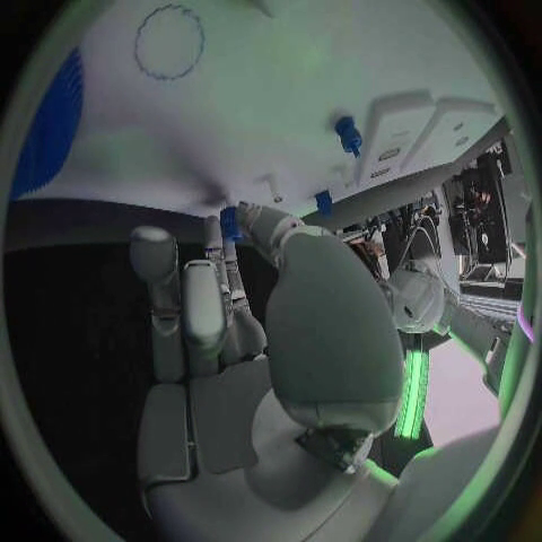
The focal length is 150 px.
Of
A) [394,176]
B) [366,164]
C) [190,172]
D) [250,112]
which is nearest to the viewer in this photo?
[250,112]

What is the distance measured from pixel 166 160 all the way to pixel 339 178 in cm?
16.6

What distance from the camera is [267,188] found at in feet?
0.439

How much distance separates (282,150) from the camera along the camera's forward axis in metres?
0.092

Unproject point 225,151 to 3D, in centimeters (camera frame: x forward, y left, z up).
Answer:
(7.8, 2.5, 5.7)

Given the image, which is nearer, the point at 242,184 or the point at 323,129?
the point at 323,129

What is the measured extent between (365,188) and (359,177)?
0.177 feet

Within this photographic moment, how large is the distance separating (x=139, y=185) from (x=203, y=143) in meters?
0.047

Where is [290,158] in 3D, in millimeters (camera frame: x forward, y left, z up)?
(103, -18, 69)

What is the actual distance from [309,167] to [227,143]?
77 mm

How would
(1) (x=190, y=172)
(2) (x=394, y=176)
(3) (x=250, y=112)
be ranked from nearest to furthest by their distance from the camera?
(3) (x=250, y=112), (1) (x=190, y=172), (2) (x=394, y=176)

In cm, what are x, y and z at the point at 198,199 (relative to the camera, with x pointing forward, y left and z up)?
(11.2, 5.6, 4.7)

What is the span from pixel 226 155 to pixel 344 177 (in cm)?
13.6

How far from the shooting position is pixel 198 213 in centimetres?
13.4

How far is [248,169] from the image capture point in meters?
0.102

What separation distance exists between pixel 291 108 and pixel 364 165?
0.103 meters

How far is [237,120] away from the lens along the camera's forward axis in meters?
0.061

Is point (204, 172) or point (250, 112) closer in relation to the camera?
point (250, 112)

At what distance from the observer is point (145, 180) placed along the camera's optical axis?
6.9 centimetres

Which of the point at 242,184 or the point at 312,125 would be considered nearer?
the point at 312,125

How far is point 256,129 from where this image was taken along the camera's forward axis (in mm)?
70

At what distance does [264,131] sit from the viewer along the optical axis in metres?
0.073

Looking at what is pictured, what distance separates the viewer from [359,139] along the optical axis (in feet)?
0.240
